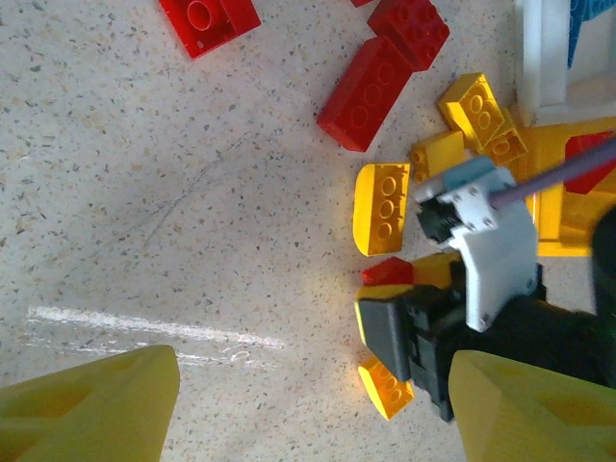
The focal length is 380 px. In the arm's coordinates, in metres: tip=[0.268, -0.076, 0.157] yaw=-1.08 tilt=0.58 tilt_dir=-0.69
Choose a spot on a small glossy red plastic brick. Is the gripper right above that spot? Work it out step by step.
Small glossy red plastic brick: at (392, 269)
Going straight down, the gripper lands at: (183, 232)
Offset right in the picture ≈ 0.137 m
Offset up in the picture ≈ -0.040 m
Picture right, in the arm's axes = (cos(yaw), sin(yaw)) = (cos(-1.08), sin(-1.08)) = (0.471, -0.882)
Picture up, in the arm's axes = (-sin(yaw), cos(yaw)) = (0.882, 0.471)
Move = offset right × picture right + offset up × picture up = 0.137 × (0.471, -0.882) + (-0.040) × (0.882, 0.471) = (0.029, -0.140) m
Target = tip + move = (0.268, -0.076) + (0.029, -0.140) = (0.297, -0.216) m
Distance to move = √(0.029² + (-0.140)²) = 0.143 m
Lined up (within 0.02 m)? 0.143 ≥ 0.02, so no
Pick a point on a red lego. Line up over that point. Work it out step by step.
Red lego: at (206, 24)
Going straight down, the gripper lands at: (183, 232)
Offset right in the picture ≈ 0.017 m
Offset up in the picture ≈ 0.108 m
Picture right, in the arm's axes = (cos(yaw), sin(yaw)) = (cos(-1.08), sin(-1.08)) = (0.471, -0.882)
Picture up, in the arm's axes = (-sin(yaw), cos(yaw)) = (0.882, 0.471)
Move = offset right × picture right + offset up × picture up = 0.017 × (0.471, -0.882) + 0.108 × (0.882, 0.471) = (0.103, 0.036) m
Target = tip + move = (0.268, -0.076) + (0.103, 0.036) = (0.371, -0.040) m
Distance to move = √(0.103² + 0.036²) = 0.109 m
Lined up before moving (within 0.02 m)? 0.109 ≥ 0.02, so no
